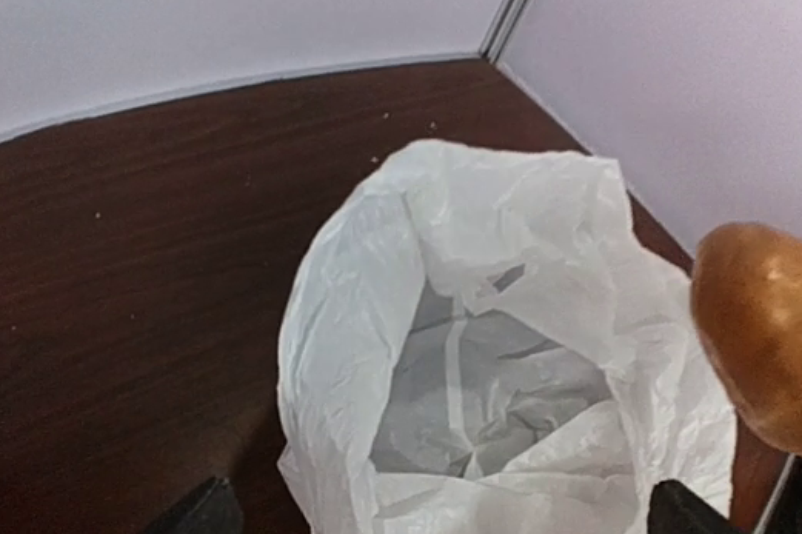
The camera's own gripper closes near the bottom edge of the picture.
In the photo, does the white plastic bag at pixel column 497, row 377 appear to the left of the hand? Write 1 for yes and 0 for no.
0

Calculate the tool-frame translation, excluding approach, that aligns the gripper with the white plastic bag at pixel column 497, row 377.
44 mm to the right, 176 mm down

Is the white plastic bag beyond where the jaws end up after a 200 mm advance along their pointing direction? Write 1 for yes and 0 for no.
1

